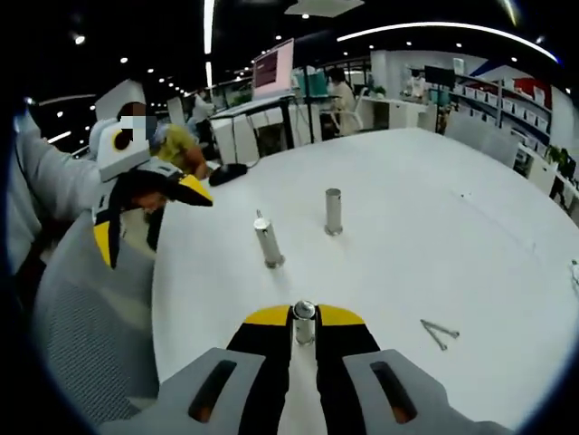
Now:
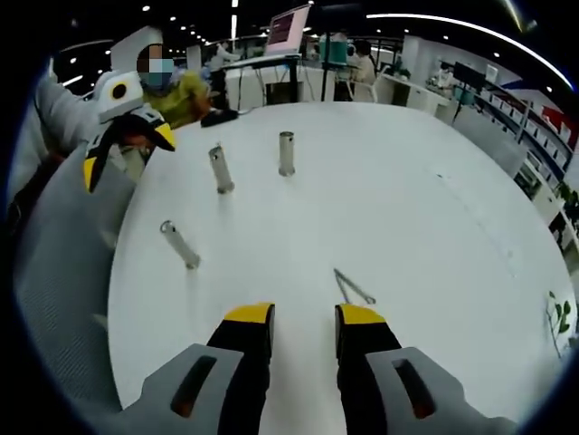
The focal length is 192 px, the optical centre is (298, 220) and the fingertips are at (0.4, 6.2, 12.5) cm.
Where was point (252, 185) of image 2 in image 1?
[302, 251]
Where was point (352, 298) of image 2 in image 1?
[441, 339]
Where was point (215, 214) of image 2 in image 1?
[274, 293]
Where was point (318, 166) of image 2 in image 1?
[359, 216]
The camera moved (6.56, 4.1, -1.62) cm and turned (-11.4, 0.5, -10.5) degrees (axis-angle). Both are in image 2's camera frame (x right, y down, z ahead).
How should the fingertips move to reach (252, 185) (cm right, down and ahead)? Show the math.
Same point in image 1: (302, 251)
Lens distortion: small
Without the rotation = (302, 251) rotated by (11.4, -0.5, 10.5) degrees = (298, 213)
Disparity in x = 298 − 252 = 46 px
Pixels from centre = 298 − 298 = 0 px
Depth = (focal length × move right − pixels from centre × move ahead) ÷ disparity = (192 × 6.56 − 0 × (-1.62)) ÷ 46 = (1259.52 − 0) ÷ 46 = 1259.52 ÷ 46 = 27.4 cm
Right of the camera ≈ -6.7 cm
Down from the camera ≈ -5.2 cm
From the fingertips = (right, down, depth) − fingertips = (-6.7, -5.2, 27.4) − (0.4, 6.2, 12.5) = (-7.1, -11.4, 14.9) cm
Between the fingers? no
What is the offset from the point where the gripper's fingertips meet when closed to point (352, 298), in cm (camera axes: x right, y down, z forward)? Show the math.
Same point in image 1: (441, 339)
Lens distortion: too large to triangulate
Estimated depth ≈ 16.2 cm
Right of the camera ≈ 5.0 cm
Down from the camera ≈ 7.2 cm
From the fingertips = (right, down, depth) − fingertips = (5.0, 7.2, 16.2) − (0.4, 6.2, 12.5) = (4.6, 1.0, 3.7) cm
Between the fingers? no
